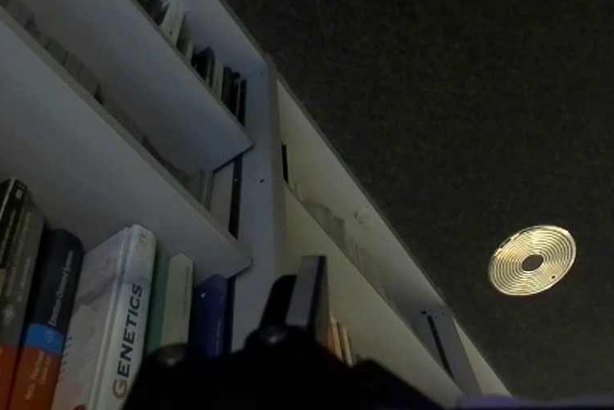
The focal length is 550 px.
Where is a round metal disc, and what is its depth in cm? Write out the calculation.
Location: (531, 260)
Opposite edges: (491, 281), (573, 240)
Size in the image = √((573 - 491)² + (281 - 240)²) = 92 px
True size ≈ 31.5 cm
Depth = focal length · true size / size in the image = 550 · 31.5 / 92 = 188.3 cm
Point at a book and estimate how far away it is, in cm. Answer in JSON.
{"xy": [107, 322], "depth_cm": 54.1}
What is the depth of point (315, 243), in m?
1.110
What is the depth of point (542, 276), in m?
1.984
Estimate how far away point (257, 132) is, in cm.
104.5
